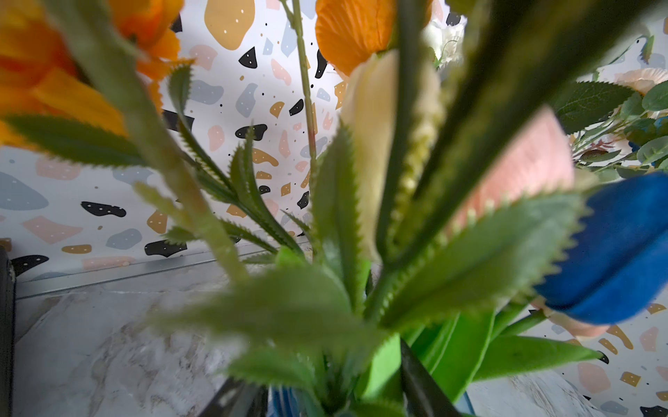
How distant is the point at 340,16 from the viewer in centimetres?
10.6

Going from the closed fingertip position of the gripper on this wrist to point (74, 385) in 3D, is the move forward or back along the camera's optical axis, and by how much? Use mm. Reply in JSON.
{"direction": "forward", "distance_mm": 126}

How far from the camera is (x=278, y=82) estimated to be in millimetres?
344

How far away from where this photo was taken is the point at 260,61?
0.312m

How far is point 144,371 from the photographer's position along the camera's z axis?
250 millimetres

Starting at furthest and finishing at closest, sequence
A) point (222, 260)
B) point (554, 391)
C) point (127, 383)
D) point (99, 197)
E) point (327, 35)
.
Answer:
1. point (554, 391)
2. point (99, 197)
3. point (127, 383)
4. point (327, 35)
5. point (222, 260)

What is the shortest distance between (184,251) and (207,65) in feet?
0.883

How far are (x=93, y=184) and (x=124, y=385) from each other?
204 millimetres

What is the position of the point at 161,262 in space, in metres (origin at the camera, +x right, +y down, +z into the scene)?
(-0.264, 0.067, 0.365)

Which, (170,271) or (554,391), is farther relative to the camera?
(554,391)

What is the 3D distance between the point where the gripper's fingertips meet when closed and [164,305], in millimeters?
318

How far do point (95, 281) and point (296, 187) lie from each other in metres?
0.329

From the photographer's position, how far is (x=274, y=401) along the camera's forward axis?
3.25 inches

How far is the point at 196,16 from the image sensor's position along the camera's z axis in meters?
0.245

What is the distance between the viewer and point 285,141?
41.0 centimetres

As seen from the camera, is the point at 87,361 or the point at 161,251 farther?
the point at 161,251

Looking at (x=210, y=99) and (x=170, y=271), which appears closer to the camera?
(x=210, y=99)

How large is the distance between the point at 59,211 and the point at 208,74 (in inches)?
8.51

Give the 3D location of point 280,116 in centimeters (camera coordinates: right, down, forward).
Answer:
(-7.9, -15.1, 37.6)

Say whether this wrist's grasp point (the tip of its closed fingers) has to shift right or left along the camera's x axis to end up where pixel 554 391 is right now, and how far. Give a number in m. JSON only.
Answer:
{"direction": "right", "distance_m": 0.462}

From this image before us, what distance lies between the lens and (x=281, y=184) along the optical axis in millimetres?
458

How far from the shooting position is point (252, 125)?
0.345 meters

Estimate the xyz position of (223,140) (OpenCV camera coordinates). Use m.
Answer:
(-0.152, -0.102, 0.334)

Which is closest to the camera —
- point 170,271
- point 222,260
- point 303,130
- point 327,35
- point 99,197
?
point 222,260

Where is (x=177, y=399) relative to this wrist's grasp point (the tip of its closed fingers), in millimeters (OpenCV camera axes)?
(-159, 128, 147)

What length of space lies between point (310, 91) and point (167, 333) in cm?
38.3
